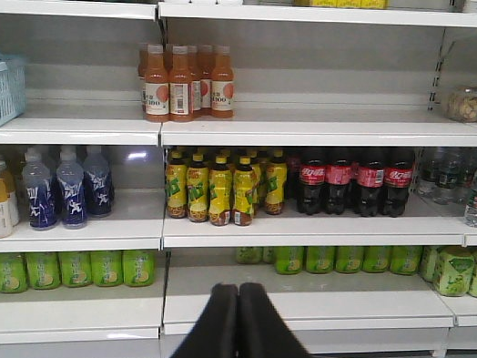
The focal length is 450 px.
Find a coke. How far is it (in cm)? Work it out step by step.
Position in the image: (311, 179)
Endpoints: (298, 179), (323, 182)
Size in the image = √((323 - 298)² + (182 - 179)²) = 25 px
Real size ≈ 7.5 cm
Depth = focal length · real size / size in the image = 450 · 7.5 / 25 = 135.0 cm
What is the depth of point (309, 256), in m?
1.545
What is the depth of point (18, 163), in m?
1.312
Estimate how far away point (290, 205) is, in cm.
147.4
